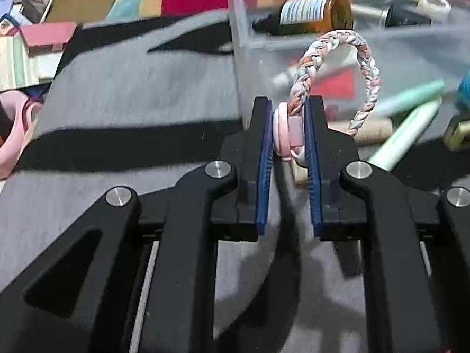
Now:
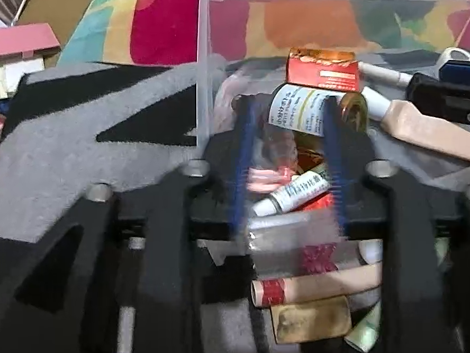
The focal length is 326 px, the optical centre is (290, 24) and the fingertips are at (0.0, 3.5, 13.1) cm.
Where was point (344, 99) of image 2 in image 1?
out of view
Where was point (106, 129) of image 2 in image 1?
[155, 47]
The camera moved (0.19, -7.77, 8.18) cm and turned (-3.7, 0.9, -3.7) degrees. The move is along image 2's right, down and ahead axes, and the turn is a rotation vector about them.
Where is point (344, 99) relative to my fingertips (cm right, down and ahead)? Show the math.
Same point in image 1: out of view, so can't triangulate
Depth ≈ 17.4 cm
Right of the camera ≈ 3.0 cm
Down from the camera ≈ 4.1 cm
Offset = (right, down, depth) − fingertips = (3.0, 4.1, 17.4) − (0.0, 3.5, 13.1) = (3.0, 0.6, 4.3) cm
Between the fingers? no
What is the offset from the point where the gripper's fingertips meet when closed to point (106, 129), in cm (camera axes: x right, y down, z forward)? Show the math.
Same point in image 1: (155, 47)
Lens distortion: too large to triangulate
Depth ≈ 18.9 cm
Right of the camera ≈ -12.6 cm
Down from the camera ≈ 7.2 cm
Offset = (right, down, depth) − fingertips = (-12.6, 7.2, 18.9) − (0.0, 3.5, 13.1) = (-12.6, 3.7, 5.8) cm
Between the fingers? no
